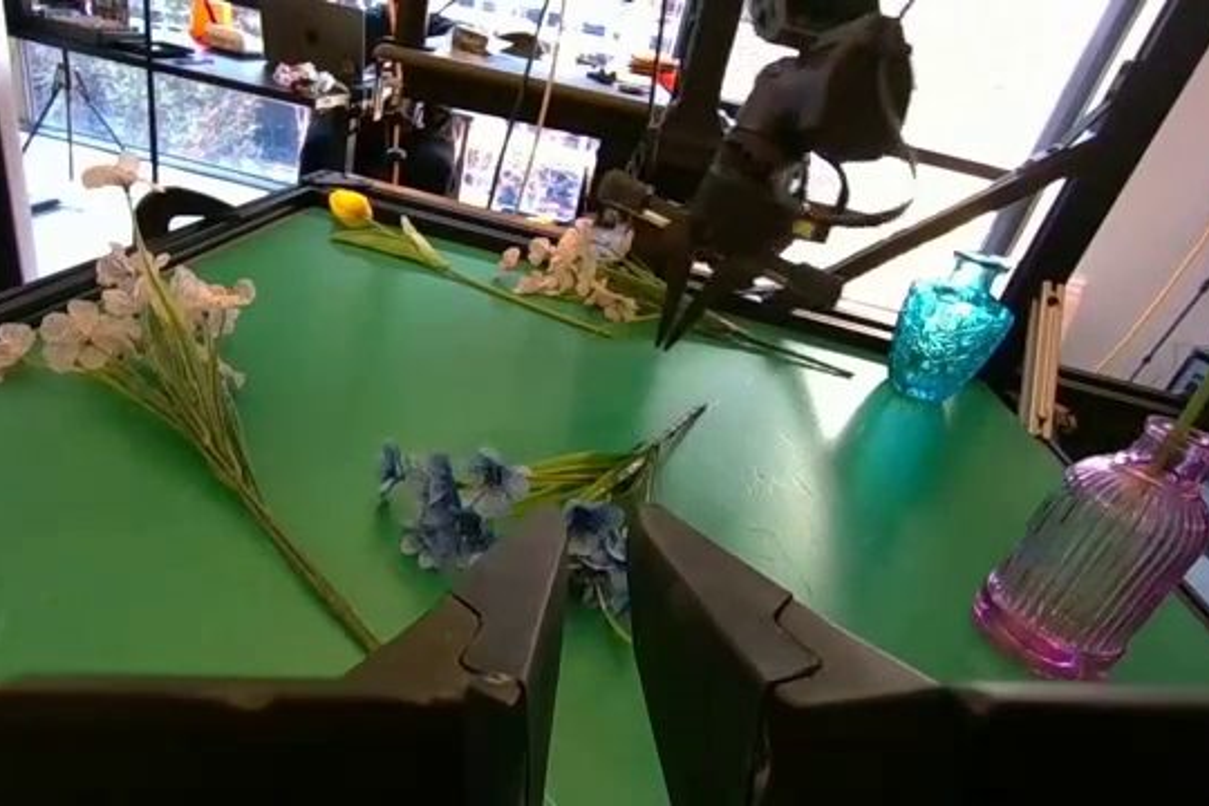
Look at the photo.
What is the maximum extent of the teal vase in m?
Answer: 0.137 meters
